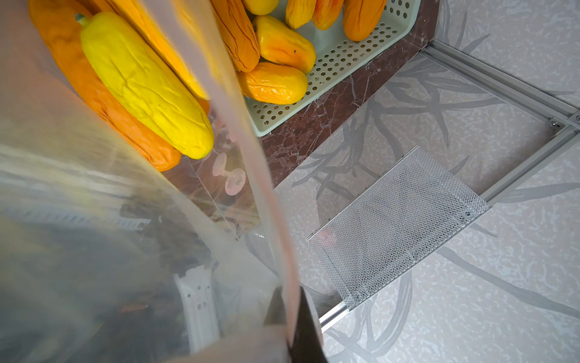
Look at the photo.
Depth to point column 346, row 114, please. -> about 587mm
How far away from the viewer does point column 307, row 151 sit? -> about 617mm
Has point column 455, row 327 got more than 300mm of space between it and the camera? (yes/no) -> yes
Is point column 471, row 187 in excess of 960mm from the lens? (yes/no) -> no
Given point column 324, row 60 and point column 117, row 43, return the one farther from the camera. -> point column 324, row 60
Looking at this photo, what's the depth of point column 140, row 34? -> about 165mm
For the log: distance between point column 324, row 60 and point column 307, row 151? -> about 269mm
